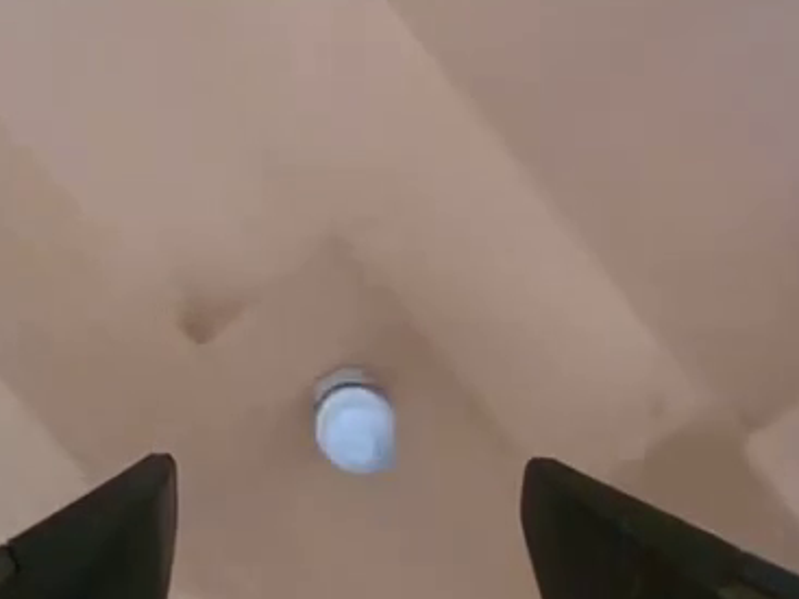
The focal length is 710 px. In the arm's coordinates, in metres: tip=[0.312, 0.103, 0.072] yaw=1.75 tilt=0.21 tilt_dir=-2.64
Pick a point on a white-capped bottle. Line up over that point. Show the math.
White-capped bottle: at (353, 428)
Going straight down, the gripper lands at: (361, 420)
Offset right in the image ~ -0.002 m
Offset up in the image ~ -0.002 m
Image right, in the arm's axes = (cos(yaw), sin(yaw)) = (cos(1.75), sin(1.75)) = (-0.178, 0.984)
Image up, in the arm's axes = (-sin(yaw), cos(yaw)) = (-0.984, -0.178)
Move = offset right * image right + offset up * image up = -0.002 * (-0.178, 0.984) + (-0.002) * (-0.984, -0.178) = (0.002, -0.002) m
New position = tip + move = (0.312, 0.103) + (0.002, -0.002) = (0.314, 0.101) m
Distance to move = sqrt(0.002**2 + (-0.002)**2) = 0.003 m
Lined up already (within 0.02 m)? 0.003 < 0.02, so yes
